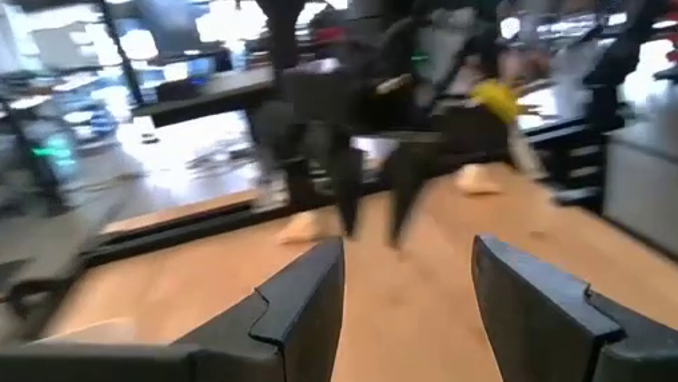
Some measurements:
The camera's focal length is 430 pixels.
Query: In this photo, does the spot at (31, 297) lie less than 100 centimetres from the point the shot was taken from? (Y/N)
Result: Y
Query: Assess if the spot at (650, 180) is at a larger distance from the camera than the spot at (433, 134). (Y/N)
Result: Y
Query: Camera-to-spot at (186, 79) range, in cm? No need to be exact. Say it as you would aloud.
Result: One hundred thirty-one centimetres
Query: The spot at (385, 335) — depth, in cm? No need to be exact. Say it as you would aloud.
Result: Forty-four centimetres
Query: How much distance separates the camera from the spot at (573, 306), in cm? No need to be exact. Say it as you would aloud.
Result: Seven centimetres
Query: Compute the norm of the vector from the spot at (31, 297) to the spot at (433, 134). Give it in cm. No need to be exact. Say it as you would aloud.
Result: Sixty-five centimetres
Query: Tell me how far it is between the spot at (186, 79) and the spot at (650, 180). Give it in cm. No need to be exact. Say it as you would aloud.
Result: Two hundred twenty-eight centimetres
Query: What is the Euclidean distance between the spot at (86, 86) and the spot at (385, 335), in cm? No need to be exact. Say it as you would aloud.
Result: Five hundred eighteen centimetres
